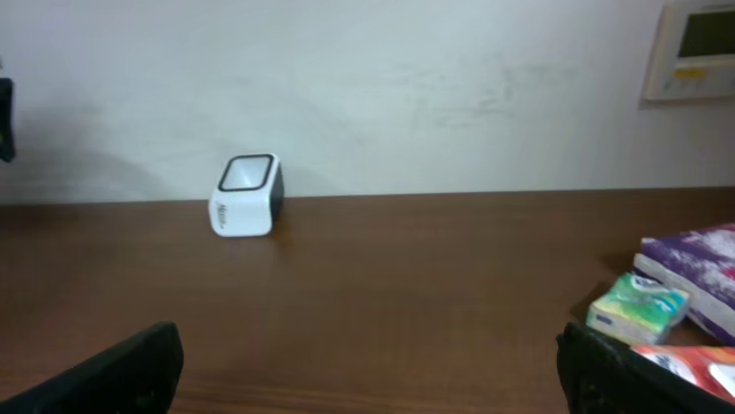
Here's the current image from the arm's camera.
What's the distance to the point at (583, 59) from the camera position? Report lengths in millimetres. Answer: 518 millimetres
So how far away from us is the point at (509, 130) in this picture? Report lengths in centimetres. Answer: 57.2 centimetres
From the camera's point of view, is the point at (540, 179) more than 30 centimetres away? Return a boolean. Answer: true
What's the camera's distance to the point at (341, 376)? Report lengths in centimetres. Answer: 31.2 centimetres
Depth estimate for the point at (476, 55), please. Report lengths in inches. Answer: 20.9 inches
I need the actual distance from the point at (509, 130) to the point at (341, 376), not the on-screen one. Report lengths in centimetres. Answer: 44.0 centimetres
